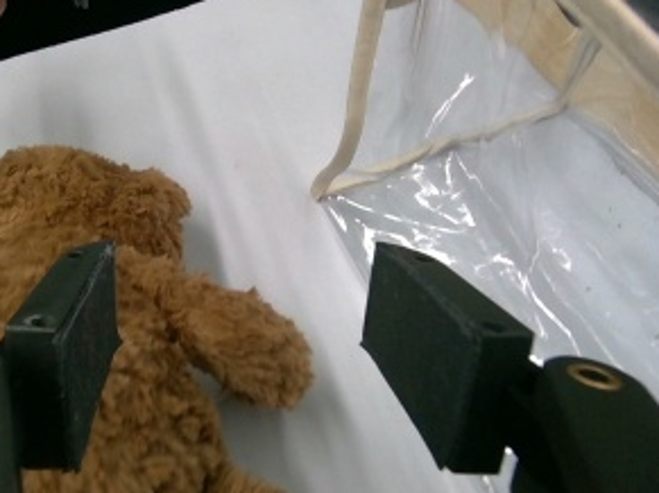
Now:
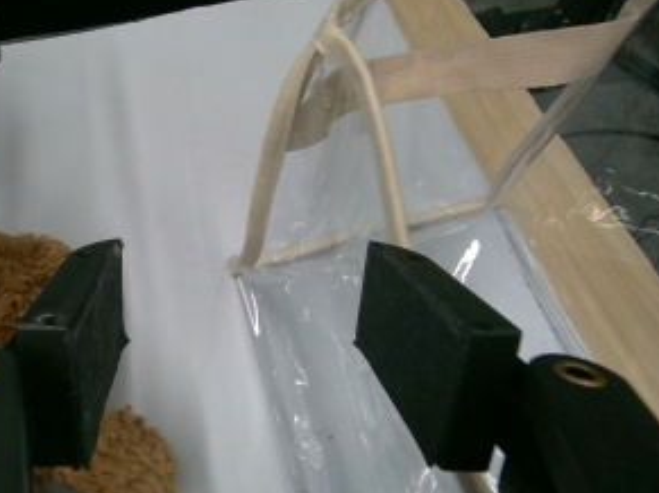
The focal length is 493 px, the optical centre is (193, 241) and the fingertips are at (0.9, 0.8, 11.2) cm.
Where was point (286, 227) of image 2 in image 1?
[362, 152]
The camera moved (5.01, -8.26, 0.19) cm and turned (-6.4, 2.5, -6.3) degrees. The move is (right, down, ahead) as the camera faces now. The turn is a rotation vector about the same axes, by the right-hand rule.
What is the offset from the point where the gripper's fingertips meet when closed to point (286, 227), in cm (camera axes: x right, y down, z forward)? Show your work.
Match in image 1: (362, 152)
Lens distortion: small
Without the rotation = (362, 152) rotated by (6.4, -2.5, 6.3) degrees = (354, 114)
Shift in y = 114 - 227 = -113 px
Pixels from centre = 114 - 241 = -127 px
Depth = (focal length · move down - pixels from centre · move ahead) / shift = (493 · (-8.26) - (-127) · 0.19) / (-113) = (-4072.18 - (-24.13)) / (-113) = -4048.05 / (-113) = 35.8 cm
Right of the camera = (x - centre x) · depth / focal length = (286 - 193) · 35.8 / 493 = 6.8 cm
Down from the camera = (y - centre y) · depth / focal length = (227 - 241) · 35.8 / 493 = -1.0 cm
Offset = (right, down, depth) - fingertips = (6.8, -1.0, 35.8) - (0.9, 0.8, 11.2) = (5.9, -1.8, 24.6) cm
If I closed now, would that point be between the fingertips? no
